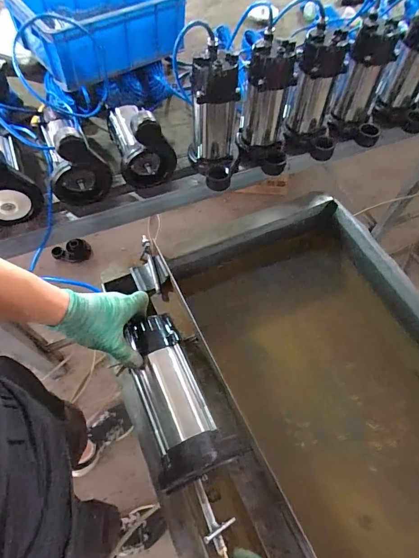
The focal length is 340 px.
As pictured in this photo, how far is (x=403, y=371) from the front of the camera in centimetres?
75.6

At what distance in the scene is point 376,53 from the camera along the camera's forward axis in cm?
76.1

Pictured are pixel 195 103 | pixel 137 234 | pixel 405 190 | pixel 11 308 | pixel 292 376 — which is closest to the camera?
pixel 11 308

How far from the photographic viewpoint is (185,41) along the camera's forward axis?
3.561 feet

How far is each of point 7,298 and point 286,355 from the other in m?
0.61

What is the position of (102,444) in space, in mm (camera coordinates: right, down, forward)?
(-359, 556, 1147)

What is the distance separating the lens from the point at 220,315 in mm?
833

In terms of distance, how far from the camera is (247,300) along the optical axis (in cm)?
83.6

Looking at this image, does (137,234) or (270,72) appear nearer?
(270,72)

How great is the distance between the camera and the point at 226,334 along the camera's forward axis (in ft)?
2.71

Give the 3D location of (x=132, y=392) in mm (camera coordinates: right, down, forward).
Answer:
(-127, 188, 564)

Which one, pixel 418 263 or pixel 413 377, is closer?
pixel 413 377

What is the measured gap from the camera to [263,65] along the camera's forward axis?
0.69m

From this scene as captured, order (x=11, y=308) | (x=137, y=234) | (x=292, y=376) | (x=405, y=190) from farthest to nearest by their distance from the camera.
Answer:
(x=137, y=234), (x=405, y=190), (x=292, y=376), (x=11, y=308)

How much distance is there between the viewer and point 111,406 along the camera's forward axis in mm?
1289

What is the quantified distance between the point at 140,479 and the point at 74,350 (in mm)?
524

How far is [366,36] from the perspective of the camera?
2.453 feet

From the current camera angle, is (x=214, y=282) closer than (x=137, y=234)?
Yes

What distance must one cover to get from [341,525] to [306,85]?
90.0 centimetres

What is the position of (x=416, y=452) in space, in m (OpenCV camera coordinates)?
(0.436, 0.365, 0.718)

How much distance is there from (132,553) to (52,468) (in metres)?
0.94

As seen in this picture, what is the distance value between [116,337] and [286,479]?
46.9 cm

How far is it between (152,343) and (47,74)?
857 millimetres
